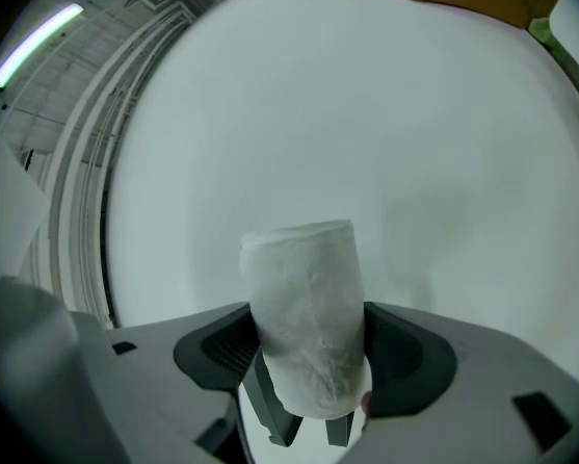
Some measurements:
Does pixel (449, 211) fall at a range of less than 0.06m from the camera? no
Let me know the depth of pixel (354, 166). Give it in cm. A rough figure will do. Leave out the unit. 17
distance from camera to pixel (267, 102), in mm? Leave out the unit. 227
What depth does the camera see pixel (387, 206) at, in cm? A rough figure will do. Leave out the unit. 16
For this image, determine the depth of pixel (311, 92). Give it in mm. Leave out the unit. 196
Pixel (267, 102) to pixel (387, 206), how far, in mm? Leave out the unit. 261
